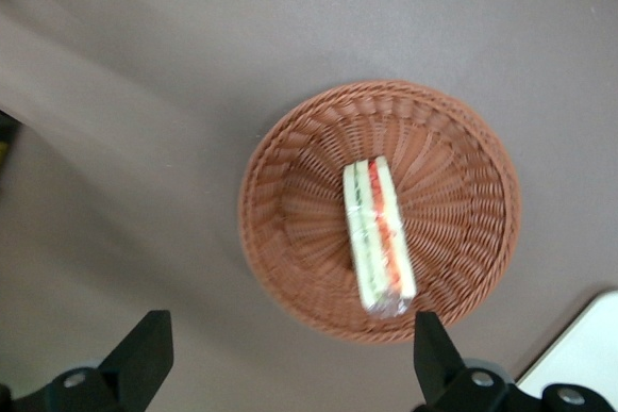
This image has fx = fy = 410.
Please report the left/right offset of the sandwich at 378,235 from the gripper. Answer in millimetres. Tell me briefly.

Approximately 63 mm to the right.

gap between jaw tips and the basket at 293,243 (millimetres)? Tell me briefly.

I'd put it at 329 mm.

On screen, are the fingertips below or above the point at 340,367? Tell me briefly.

The fingertips appear above the point at 340,367 in the 2D image.

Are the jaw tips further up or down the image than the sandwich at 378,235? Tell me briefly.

The jaw tips are further down in the image.

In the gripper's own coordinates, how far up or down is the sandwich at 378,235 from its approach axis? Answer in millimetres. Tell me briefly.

The gripper should go 37 mm down.

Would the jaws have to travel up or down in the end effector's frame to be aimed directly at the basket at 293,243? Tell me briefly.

You'd move down.

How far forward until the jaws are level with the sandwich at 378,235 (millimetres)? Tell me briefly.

Approximately 234 mm.

